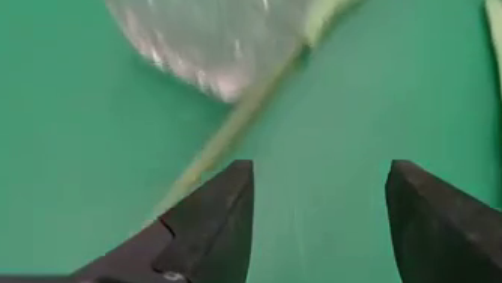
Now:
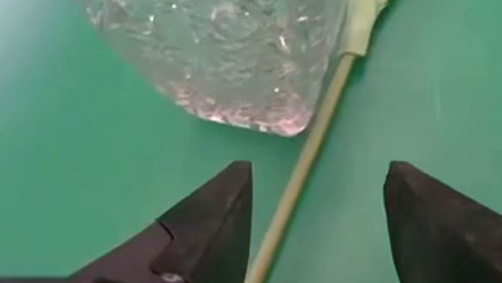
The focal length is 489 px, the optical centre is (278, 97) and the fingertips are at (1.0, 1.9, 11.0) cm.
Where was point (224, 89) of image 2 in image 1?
[181, 28]
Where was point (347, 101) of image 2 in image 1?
[287, 84]
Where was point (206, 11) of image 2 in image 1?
out of view
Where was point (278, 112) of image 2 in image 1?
[226, 71]
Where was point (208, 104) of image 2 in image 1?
[155, 39]
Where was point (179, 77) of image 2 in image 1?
[139, 0]
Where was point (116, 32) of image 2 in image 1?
out of view
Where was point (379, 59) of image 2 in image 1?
[324, 55]
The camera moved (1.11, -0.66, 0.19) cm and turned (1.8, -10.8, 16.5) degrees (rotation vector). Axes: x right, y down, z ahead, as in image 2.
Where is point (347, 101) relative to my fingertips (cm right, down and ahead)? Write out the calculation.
Same point in image 1: (287, 84)
Lens distortion: small
With the camera's turn undone = (287, 84) rotated by (-1.8, 10.8, -16.5) degrees = (377, 84)
Parallax in x = 377 - 347 = 30 px
Pixels from centre = 377 - 278 = 99 px
Depth = (focal length * move right - pixels from centre * move ahead) / parallax = (489 * 1.11 - 99 * 0.19) / 30 = (542.79 - 18.81) / 30 = 523.98 / 30 = 17.5 cm
Right of the camera = (x - centre x) * depth / focal length = (347 - 278) * 17.5 / 489 = 2.5 cm
Down from the camera = (y - centre y) * depth / focal length = (101 - 97) * 17.5 / 489 = 0.1 cm
Offset = (right, down, depth) - fingertips = (2.5, 0.1, 17.5) - (1.0, 1.9, 11.0) = (1.5, -1.8, 6.5) cm
Between the fingers? no
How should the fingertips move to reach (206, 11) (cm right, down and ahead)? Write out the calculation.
Same point in image 1: out of view, so can't triangulate
Depth by eye ≈ 10.3 cm
Right of the camera = (x - centre x) * depth / focal length = (206 - 278) * 10.3 / 489 = -1.5 cm
Down from the camera = (y - centre y) * depth / focal length = (11 - 97) * 10.3 / 489 = -1.8 cm
Offset = (right, down, depth) - fingertips = (-1.5, -1.8, 10.3) - (1.0, 1.9, 11.0) = (-2.5, -3.7, -0.7) cm
Between the fingers? no
